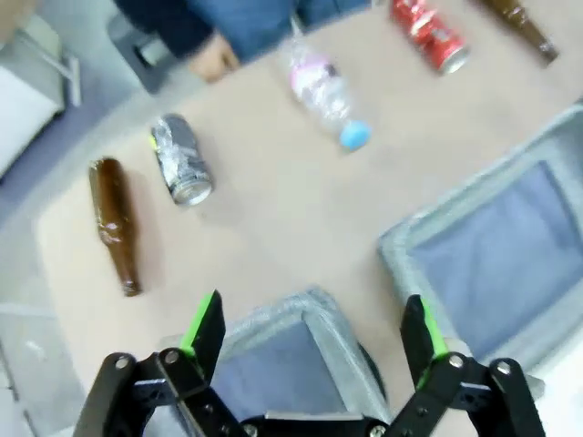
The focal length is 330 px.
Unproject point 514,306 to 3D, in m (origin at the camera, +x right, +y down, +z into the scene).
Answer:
(0.255, 0.084, 0.324)

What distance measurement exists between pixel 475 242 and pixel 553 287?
0.12 metres

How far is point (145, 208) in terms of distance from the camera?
466mm

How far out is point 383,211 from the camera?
0.39 metres

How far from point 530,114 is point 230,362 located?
1.746ft

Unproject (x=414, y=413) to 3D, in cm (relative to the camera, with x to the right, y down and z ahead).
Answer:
(3.0, 4.7, 7.4)

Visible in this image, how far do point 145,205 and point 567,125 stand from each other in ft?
2.00

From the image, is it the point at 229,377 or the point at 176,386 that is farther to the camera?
the point at 229,377

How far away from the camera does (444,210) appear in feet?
1.21

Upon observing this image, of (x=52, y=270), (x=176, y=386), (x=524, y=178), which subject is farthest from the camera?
(x=52, y=270)

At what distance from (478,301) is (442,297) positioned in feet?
0.15

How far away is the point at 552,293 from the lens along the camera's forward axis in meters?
0.31

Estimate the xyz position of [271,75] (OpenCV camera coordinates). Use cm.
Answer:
(-4.0, -24.3, 45.6)

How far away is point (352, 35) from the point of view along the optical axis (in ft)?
1.44

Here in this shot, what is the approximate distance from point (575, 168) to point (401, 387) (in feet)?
1.19

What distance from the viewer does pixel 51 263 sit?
49.5cm

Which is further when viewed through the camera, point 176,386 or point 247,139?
point 247,139

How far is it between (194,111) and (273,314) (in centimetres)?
33.7

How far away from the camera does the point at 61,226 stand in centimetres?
50.7

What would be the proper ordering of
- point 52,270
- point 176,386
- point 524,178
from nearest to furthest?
point 176,386 < point 524,178 < point 52,270

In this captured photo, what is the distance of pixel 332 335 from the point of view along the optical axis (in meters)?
0.36

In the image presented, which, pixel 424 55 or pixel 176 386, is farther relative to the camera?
pixel 424 55

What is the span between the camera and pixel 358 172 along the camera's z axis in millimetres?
401
